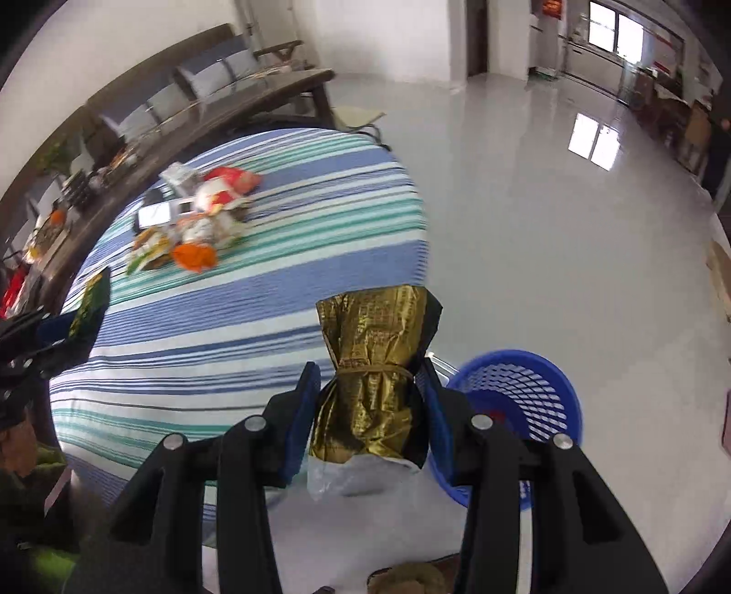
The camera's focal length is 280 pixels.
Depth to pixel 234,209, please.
Roughly 0.284 metres
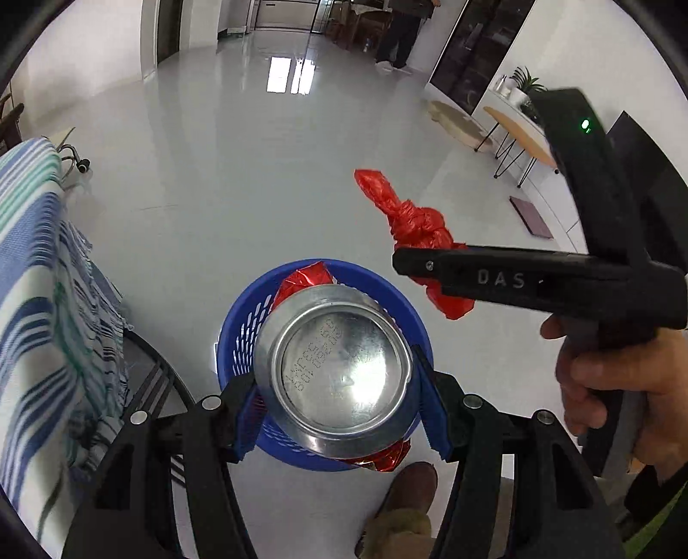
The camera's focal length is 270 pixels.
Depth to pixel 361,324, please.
Roughly 0.096 metres
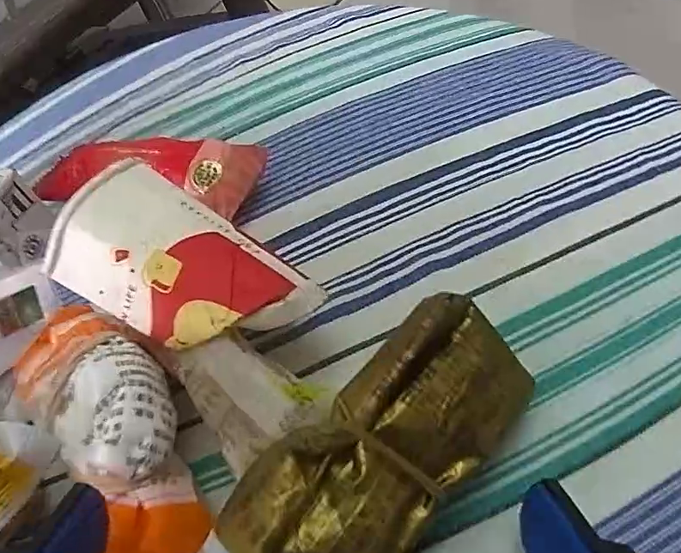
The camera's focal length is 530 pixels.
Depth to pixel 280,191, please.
Roughly 0.218 metres
